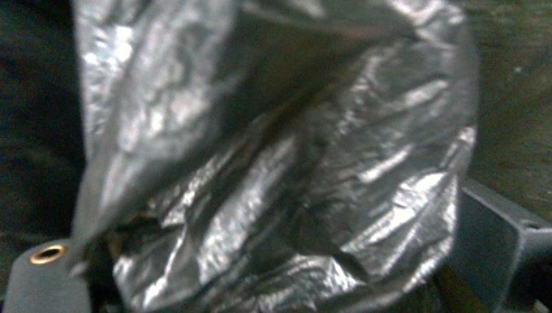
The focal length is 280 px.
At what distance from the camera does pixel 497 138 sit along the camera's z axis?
0.222m

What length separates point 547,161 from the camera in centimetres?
21.9

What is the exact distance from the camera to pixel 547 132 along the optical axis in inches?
8.69

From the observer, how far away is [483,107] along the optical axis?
0.740 feet

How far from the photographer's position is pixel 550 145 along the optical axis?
22.0cm

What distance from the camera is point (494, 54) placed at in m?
0.228

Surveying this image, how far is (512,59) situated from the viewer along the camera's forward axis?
227mm

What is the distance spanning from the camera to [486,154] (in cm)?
22.2

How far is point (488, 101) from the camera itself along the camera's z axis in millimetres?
225
